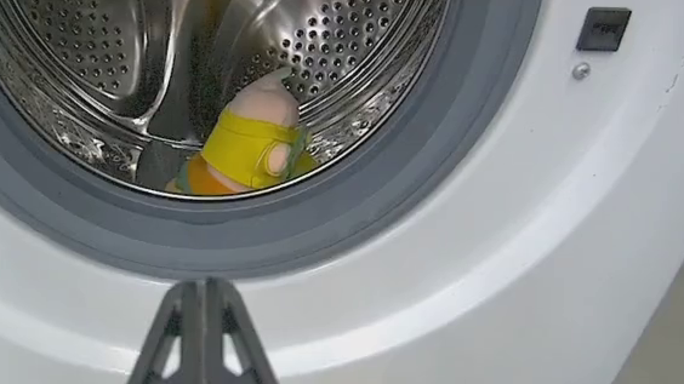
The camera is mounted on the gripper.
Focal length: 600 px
1. Pick the nearer of the surface at [501, 242] and the surface at [301, 34].
The surface at [501, 242]
2. Give me the depth of the surface at [666, 115]. A rough figure will do.
About 36 cm
3. Estimate depth: the surface at [477, 184]. A rough figure will do.
About 39 cm
4. depth of the surface at [673, 319]
A rough figure will do.
About 91 cm
5. At what distance from the camera does the surface at [302, 32] appear? A rough figure will do.
About 71 cm
